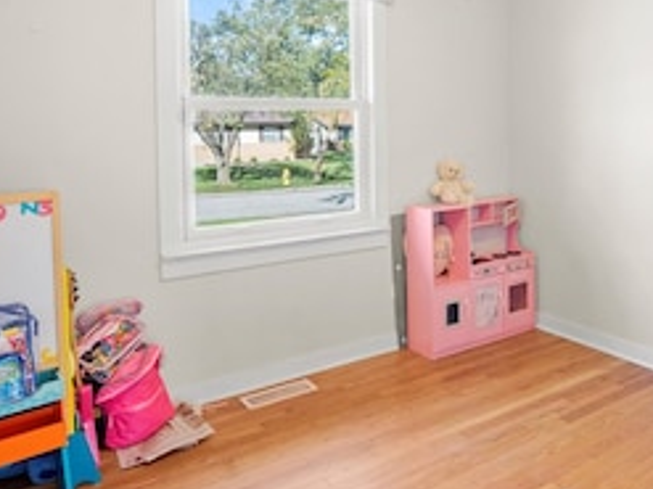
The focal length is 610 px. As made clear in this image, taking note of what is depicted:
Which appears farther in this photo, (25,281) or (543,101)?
(543,101)

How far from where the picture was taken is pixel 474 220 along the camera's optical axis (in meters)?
3.63

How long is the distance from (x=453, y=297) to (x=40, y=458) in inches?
76.9

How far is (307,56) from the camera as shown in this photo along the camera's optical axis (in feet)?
10.4

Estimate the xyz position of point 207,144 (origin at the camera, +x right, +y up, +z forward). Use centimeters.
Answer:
(-54, 52, 306)

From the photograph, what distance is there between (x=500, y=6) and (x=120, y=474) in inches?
124

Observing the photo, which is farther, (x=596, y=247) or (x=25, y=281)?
(x=596, y=247)

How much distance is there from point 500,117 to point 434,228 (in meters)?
0.94

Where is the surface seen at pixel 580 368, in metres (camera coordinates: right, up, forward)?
(1.34, -0.62, 3.11)

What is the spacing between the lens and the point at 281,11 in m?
3.10

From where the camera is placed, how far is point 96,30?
269cm

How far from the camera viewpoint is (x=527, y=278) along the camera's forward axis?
143 inches

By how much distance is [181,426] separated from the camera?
2.81 meters

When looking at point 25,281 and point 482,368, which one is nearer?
point 25,281

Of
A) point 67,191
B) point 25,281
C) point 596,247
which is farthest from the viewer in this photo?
point 596,247

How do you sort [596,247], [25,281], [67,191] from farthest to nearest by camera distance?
[596,247]
[67,191]
[25,281]

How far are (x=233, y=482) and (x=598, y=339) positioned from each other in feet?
6.76

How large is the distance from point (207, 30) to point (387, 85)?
0.99m

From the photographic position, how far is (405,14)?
3.27m

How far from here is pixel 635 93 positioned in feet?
9.41

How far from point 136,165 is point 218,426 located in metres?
1.19

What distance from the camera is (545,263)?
3.65 meters

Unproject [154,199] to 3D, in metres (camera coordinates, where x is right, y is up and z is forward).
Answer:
(-0.73, 0.24, 2.93)
